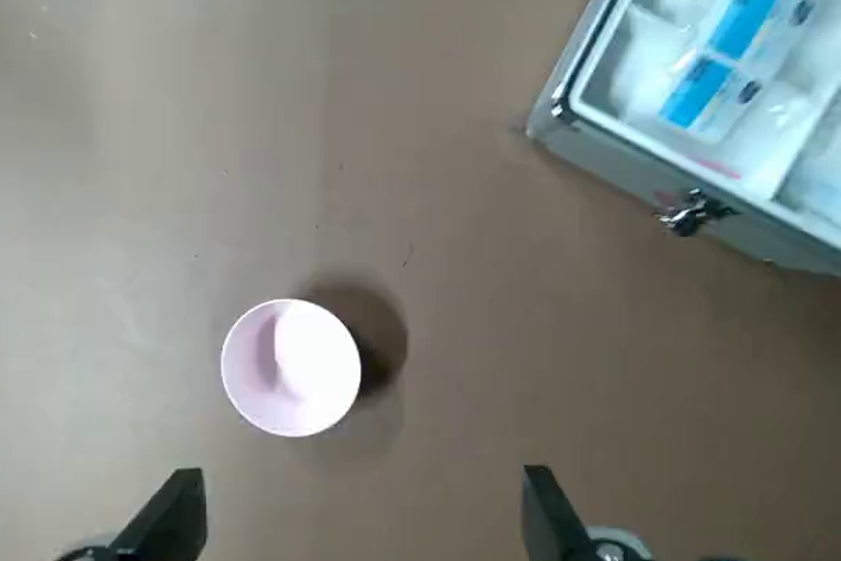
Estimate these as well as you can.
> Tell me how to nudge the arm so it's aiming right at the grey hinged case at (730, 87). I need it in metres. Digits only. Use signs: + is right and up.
(0.222, 0.158)
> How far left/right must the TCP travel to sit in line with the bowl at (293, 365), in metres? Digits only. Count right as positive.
-0.088
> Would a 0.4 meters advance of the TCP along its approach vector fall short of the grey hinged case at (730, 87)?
No
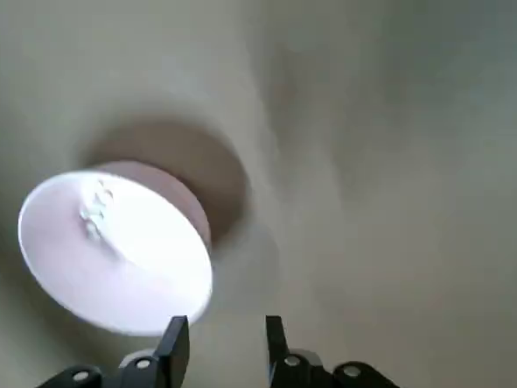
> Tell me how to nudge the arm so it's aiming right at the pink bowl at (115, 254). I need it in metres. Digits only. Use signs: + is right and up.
(-0.090, 0.011)
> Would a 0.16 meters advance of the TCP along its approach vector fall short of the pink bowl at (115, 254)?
No
